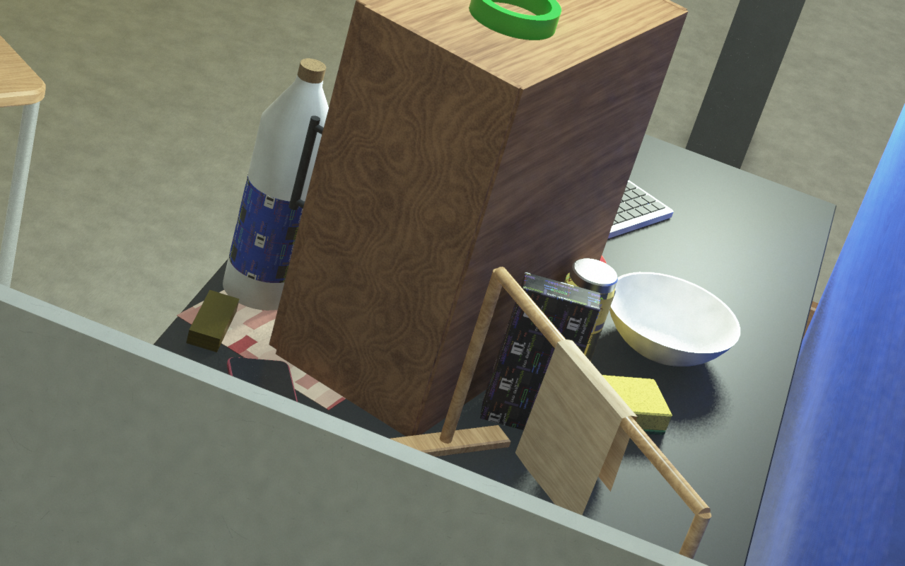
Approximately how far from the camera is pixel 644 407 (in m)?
2.245

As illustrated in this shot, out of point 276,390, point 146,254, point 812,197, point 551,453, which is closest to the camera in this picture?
point 551,453

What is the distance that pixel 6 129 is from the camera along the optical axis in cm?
418.1

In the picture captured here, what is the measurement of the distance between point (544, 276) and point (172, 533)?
809 mm

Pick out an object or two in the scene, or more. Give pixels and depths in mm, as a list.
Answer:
- block [213,320]: 2185 mm
- bowl [672,319]: 2473 mm

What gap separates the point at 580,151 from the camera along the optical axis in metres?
2.115

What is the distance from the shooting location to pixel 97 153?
4195 millimetres

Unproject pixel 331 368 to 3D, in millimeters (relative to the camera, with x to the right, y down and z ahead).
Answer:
(-139, 98, 2155)

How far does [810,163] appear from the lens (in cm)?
512.1

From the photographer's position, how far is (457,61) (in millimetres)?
1923

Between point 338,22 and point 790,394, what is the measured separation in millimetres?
2526

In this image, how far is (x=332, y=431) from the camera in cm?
142.5

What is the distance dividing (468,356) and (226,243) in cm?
203.2

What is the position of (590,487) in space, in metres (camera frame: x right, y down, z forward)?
(0.137, 0.203, 1.866)

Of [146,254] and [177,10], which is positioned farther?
[177,10]

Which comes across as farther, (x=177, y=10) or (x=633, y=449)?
(x=177, y=10)

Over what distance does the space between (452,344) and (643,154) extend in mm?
903

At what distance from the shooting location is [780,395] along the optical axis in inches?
94.81
